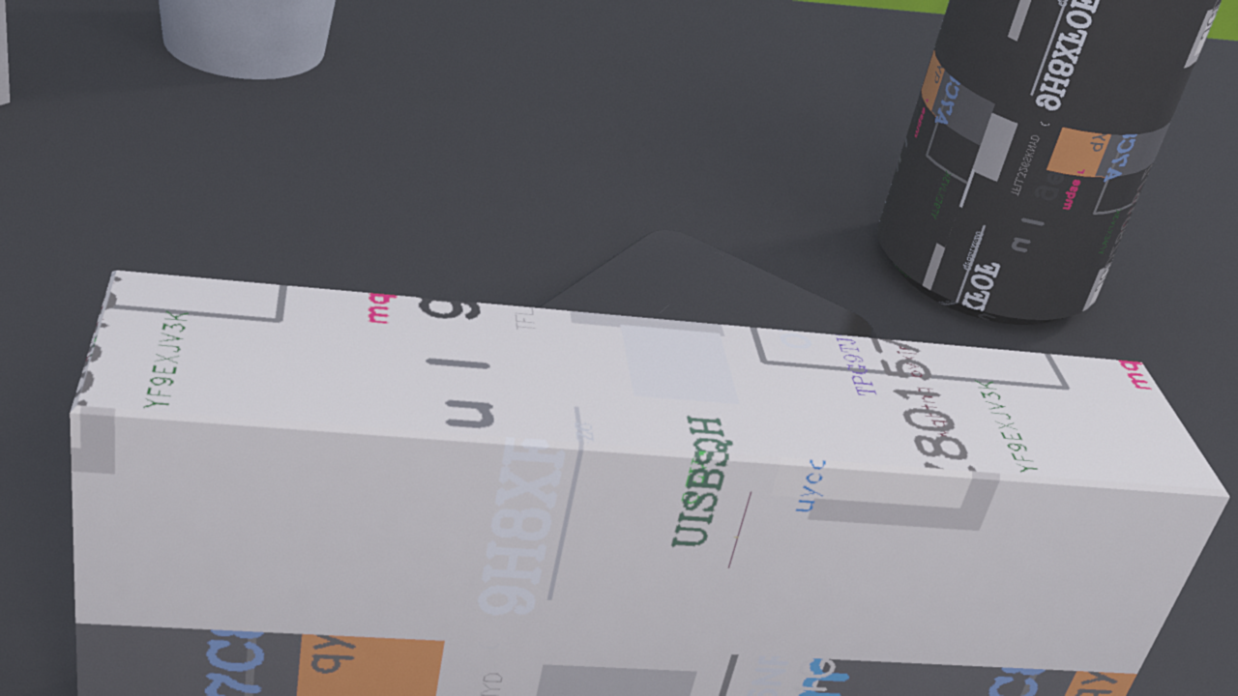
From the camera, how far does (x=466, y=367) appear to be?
9.51 inches

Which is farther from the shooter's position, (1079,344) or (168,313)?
(1079,344)

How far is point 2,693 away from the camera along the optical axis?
0.286 meters

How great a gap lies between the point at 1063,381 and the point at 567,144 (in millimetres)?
270

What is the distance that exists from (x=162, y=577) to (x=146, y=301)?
0.043m

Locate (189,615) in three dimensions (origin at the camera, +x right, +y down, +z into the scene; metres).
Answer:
(-0.068, 0.042, 0.242)

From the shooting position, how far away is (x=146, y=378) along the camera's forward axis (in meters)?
0.225

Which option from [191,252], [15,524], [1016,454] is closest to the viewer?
[1016,454]

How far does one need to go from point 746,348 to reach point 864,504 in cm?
3.5

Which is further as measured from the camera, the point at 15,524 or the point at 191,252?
the point at 191,252

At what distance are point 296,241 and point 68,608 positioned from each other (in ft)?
0.499

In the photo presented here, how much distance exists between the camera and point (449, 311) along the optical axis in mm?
254

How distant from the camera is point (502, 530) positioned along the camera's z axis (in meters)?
0.238

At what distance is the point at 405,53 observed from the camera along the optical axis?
547 mm

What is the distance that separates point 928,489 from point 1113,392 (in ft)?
0.159

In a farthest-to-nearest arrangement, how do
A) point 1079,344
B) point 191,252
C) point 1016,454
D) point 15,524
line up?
point 1079,344 > point 191,252 > point 15,524 > point 1016,454

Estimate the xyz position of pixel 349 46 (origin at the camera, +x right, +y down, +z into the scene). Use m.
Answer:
(-0.095, -0.107, 0.544)

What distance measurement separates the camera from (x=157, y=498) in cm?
22.7

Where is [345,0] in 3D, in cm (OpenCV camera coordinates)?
(-10.3, -13.0, 57.6)

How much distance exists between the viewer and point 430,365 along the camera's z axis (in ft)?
0.788

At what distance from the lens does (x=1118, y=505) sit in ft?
0.819

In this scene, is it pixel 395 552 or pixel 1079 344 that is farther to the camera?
pixel 1079 344

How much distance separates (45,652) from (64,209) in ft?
0.547
